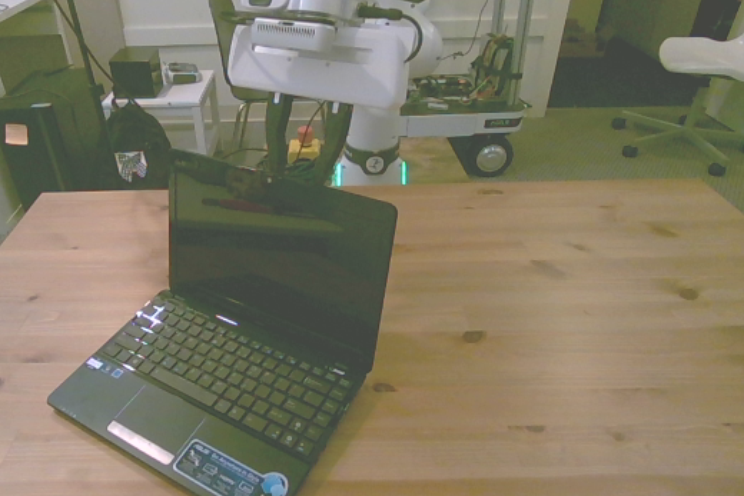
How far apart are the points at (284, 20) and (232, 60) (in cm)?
7.5
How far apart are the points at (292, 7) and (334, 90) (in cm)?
9.0
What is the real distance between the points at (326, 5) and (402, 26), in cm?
7.5
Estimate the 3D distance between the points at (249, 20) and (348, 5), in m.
0.112
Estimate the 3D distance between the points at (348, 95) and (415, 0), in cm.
17.0
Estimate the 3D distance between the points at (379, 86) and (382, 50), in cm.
3.3
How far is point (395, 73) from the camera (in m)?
0.533
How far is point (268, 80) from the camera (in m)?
0.600
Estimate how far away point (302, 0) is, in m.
0.542
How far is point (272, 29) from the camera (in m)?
0.586
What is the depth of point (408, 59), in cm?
55.0
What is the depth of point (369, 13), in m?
0.550
